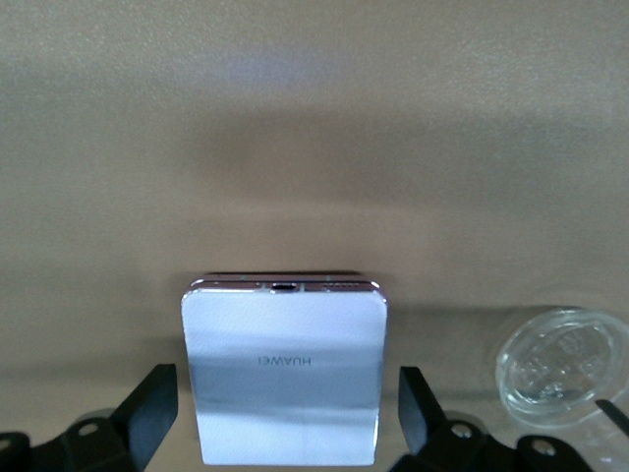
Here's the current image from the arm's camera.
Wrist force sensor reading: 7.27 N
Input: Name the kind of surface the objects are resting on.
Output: A plain beige-grey surface
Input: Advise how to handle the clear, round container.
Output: Grip it gently; it may be fragile.
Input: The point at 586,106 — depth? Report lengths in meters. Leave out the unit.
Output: 0.134
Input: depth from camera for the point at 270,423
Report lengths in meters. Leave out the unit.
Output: 0.154
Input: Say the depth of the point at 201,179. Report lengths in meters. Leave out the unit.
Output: 0.135
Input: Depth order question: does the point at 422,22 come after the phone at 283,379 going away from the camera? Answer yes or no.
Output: No.
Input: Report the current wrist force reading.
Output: 7.27 N
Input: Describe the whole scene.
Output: A pale, silvery Huawei phone lies face down between two black gripper fingers, with its logo appearing upside down. To the right is a clear, round glass or plastic container. The rest of the view is a plain beige-grey surface with soft shadows.
